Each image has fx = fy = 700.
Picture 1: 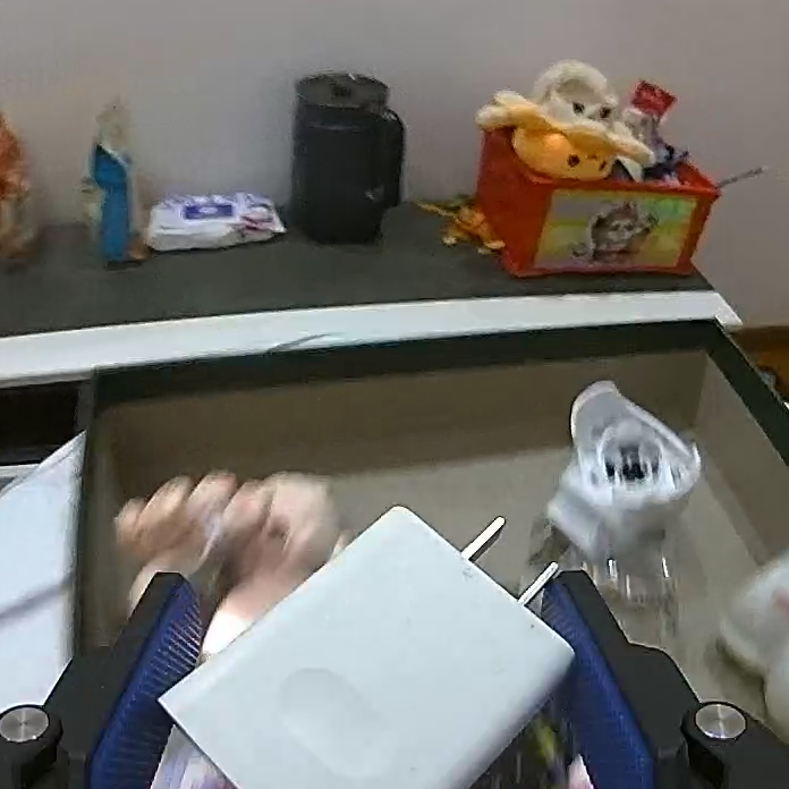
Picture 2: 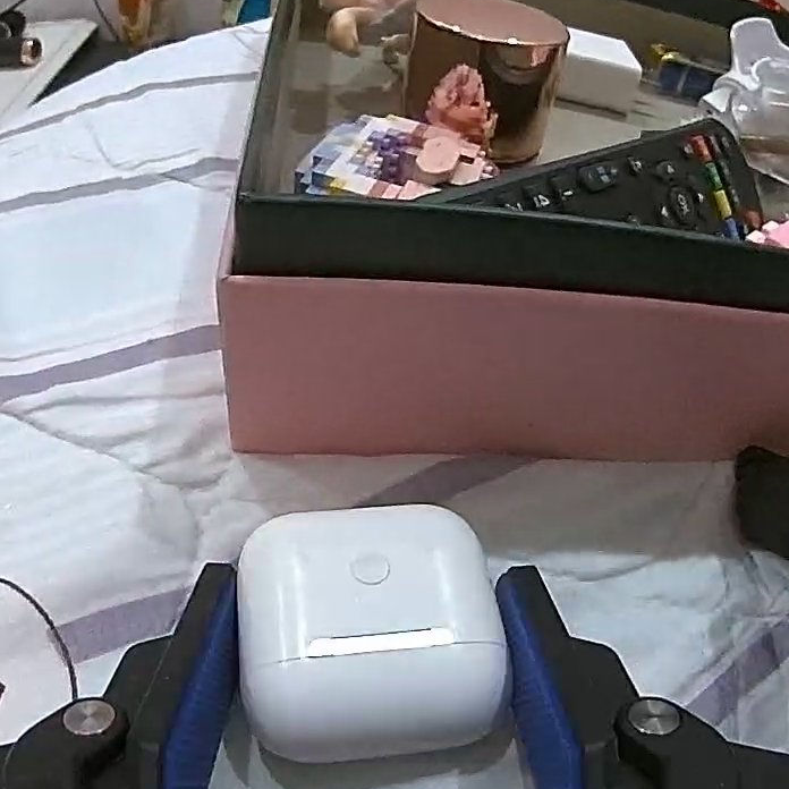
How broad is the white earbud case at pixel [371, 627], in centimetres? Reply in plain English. 4 cm
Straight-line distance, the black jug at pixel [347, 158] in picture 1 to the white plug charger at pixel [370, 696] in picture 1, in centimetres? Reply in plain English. Best guess: 89 cm.
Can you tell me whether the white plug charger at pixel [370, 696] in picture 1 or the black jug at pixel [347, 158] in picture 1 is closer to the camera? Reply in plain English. That's the white plug charger.
